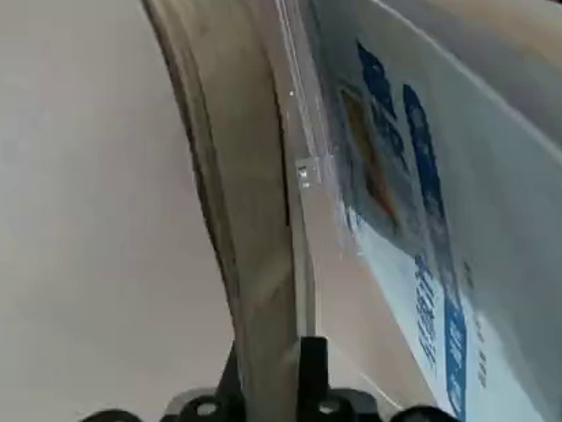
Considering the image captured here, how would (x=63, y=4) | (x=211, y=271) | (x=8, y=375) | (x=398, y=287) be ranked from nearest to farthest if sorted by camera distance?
(x=398, y=287) → (x=63, y=4) → (x=211, y=271) → (x=8, y=375)

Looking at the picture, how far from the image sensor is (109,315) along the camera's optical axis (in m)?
0.509

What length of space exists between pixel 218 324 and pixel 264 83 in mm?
427

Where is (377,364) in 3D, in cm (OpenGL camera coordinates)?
(10.1, -15.9, -55.6)

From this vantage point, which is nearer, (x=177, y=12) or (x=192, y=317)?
(x=177, y=12)

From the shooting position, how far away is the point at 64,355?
21.33 inches

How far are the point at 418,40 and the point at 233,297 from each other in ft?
0.241

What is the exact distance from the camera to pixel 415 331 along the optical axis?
0.221 metres

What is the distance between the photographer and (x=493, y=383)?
0.145 metres

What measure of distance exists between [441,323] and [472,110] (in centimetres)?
9.9

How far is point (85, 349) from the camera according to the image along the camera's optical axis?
53.7 cm

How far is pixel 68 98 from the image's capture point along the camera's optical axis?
0.378 m

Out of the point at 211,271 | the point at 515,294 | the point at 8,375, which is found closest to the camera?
the point at 515,294

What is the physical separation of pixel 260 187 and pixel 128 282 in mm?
394

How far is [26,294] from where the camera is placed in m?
0.493

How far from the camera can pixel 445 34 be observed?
4.39 inches

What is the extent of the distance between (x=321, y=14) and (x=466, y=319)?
0.132 m

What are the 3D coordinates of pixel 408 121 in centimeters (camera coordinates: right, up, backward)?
(3.7, 2.6, -14.8)

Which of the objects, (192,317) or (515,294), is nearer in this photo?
(515,294)

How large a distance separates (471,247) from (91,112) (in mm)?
324

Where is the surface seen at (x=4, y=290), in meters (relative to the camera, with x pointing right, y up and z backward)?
(-0.245, -0.070, -0.489)

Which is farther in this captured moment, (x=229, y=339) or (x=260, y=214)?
(x=229, y=339)

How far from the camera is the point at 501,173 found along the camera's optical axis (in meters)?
0.101
